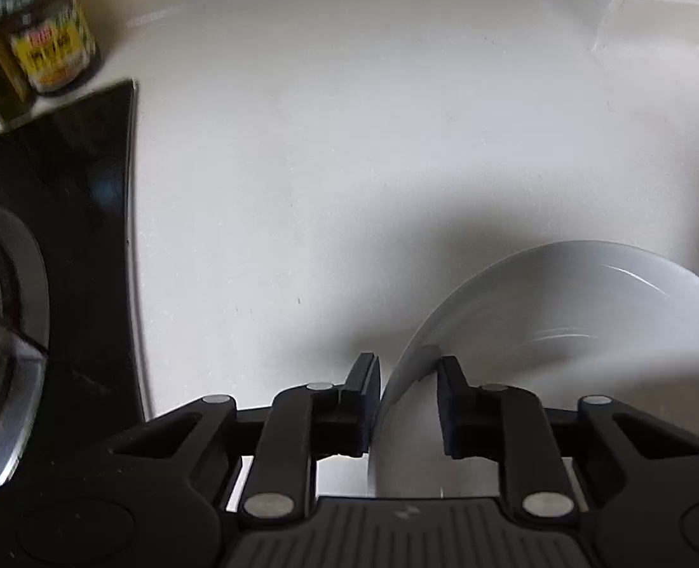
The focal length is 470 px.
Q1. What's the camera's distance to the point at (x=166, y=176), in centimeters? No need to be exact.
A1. 26 centimeters

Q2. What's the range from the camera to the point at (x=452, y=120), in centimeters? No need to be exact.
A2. 27 centimeters

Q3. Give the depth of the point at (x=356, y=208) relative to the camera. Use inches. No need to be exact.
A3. 10 inches

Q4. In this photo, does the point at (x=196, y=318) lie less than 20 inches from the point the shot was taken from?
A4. Yes

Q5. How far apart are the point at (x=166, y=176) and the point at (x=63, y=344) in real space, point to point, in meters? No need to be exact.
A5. 0.11 meters

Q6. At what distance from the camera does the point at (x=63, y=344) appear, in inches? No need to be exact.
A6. 8 inches

